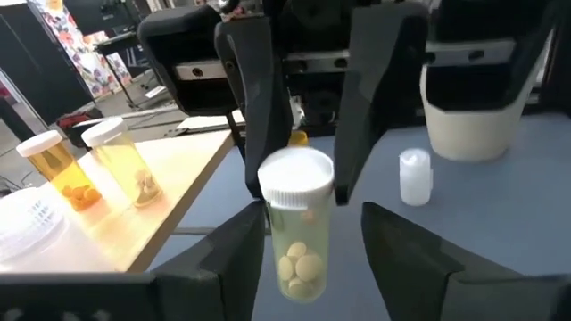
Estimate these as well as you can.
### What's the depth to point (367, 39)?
Somewhere near 11.9 centimetres.

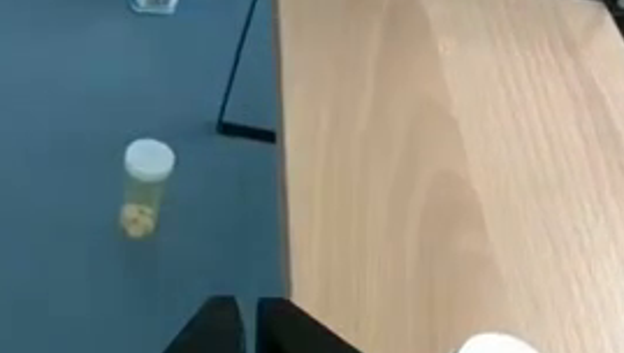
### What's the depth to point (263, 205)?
Somewhere near 48.1 centimetres.

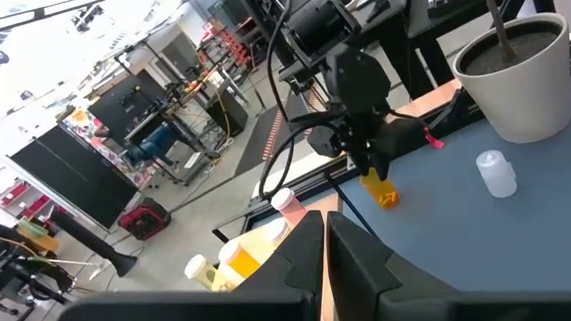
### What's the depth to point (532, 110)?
Somewhere near 41.4 centimetres.

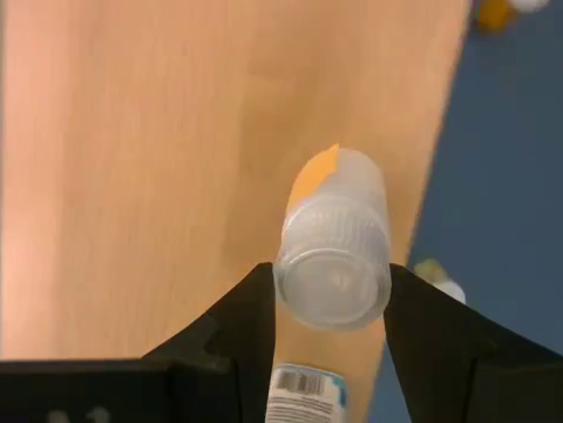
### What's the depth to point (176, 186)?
Somewhere near 17.2 centimetres.

